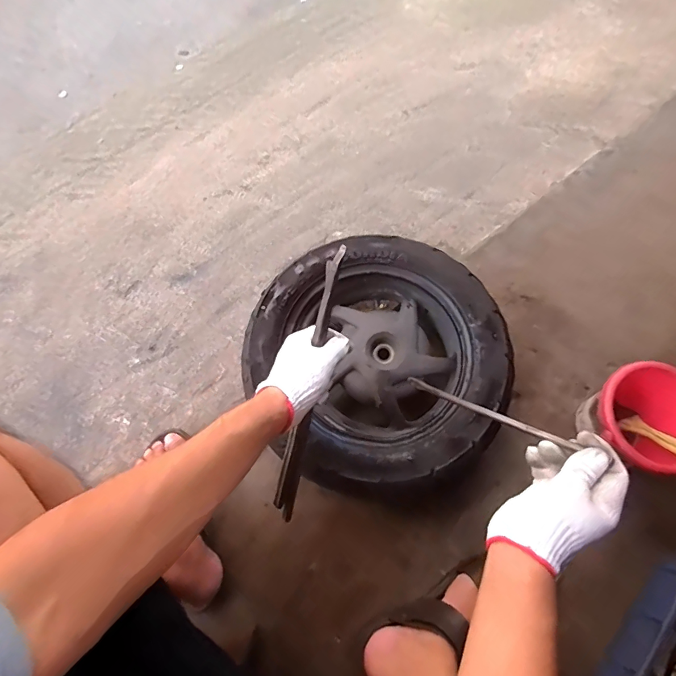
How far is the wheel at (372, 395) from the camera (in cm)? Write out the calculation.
Endpoints: (240, 365), (513, 365)
Physical size ≈ 44.0 cm
Size in pixels = 513 − 240 = 273 px
Focal length ≈ 440 px
Distance from the camera = focal length × physical size / size in pixels = 440 × 44.0 / 273 = 70.9 cm
